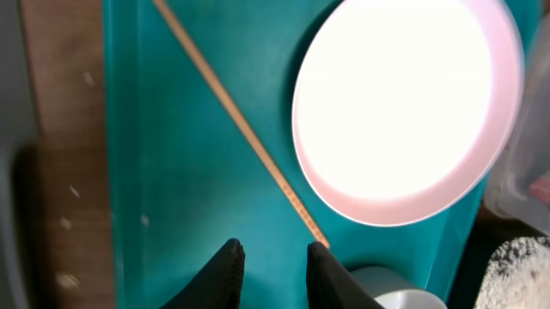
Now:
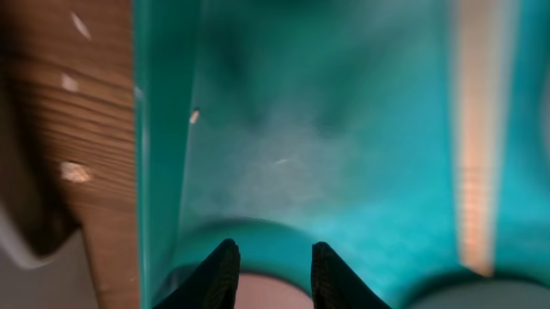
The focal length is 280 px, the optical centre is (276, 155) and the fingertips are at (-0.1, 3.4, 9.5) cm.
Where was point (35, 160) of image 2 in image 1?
[38, 280]
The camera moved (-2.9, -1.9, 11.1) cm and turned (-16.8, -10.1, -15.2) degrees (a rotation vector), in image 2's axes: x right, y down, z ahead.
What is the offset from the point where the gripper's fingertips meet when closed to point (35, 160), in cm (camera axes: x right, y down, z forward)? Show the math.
Same point in image 1: (38, 280)
Lens distortion: small
Corrected for the turn = (38, 280) rotated by (16.8, 10.1, 15.2) degrees = (111, 134)
Disparity in x = 111 - 35 = 76 px
Pixels from centre = 111 - 276 = -165 px
Depth = (focal length · move right - pixels from centre · move ahead) / disparity = (280 · (-2.9) - (-165) · 11.1) / 76 = (-812 - (-1831.5)) / 76 = 1019.5 / 76 = 13.4 cm
Right of the camera ≈ -11.7 cm
Down from the camera ≈ 0.2 cm
Offset = (right, down, depth) - fingertips = (-11.7, 0.2, 13.4) - (-0.1, 3.4, 9.5) = (-11.6, -3.2, 3.9) cm
Between the fingers? no
